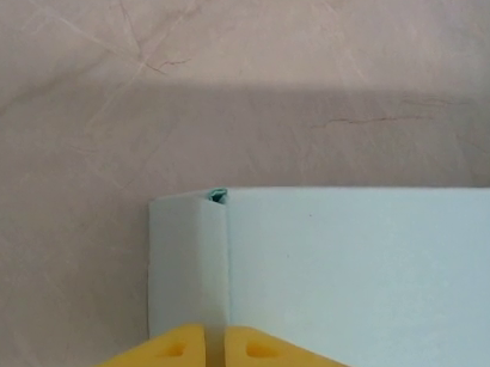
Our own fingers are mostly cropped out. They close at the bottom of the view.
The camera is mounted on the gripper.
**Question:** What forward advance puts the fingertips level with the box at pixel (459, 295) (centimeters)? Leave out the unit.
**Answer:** 3.2

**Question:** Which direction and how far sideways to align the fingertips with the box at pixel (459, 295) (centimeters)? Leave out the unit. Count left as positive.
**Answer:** -6.7

